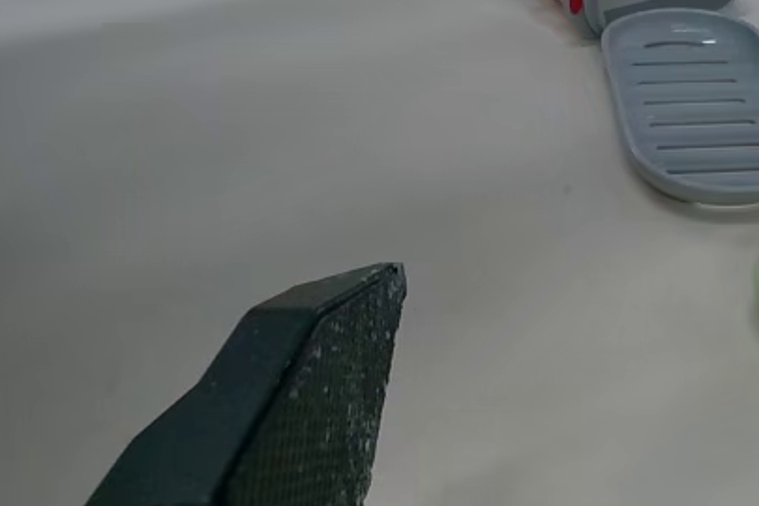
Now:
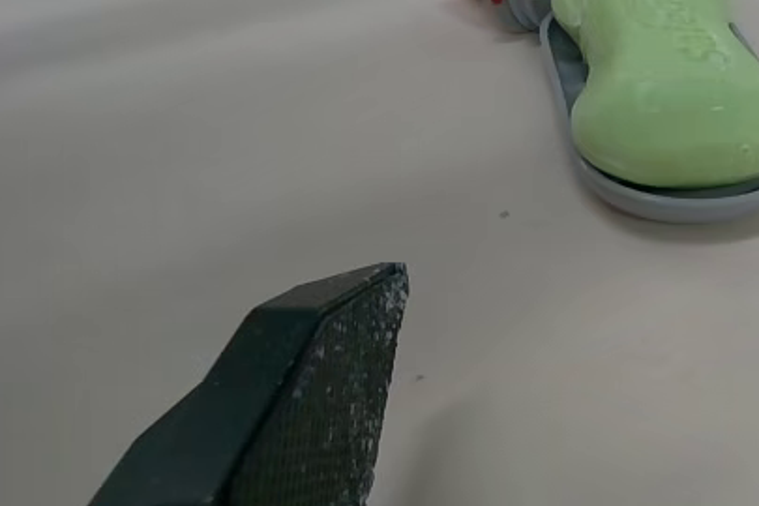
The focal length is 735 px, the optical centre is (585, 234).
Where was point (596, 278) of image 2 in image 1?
[635, 249]
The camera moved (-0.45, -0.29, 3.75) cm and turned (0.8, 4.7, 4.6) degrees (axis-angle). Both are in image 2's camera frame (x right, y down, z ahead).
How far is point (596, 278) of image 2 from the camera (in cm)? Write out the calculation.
Match in image 1: (635, 249)
Lens distortion: small
With the camera's turn undone = (635, 249) rotated by (-0.8, -4.7, -4.6) degrees = (576, 258)
Shift in x = 576 - 596 = -20 px
Pixels from centre = 576 - 585 = -9 px
Depth = (focal length × move right - pixels from centre × move ahead) / shift = (735 × (-0.45) - (-9) × 3.75) / (-20) = (-330.75 - (-33.75)) / (-20) = -297 / (-20) = 14.8 cm
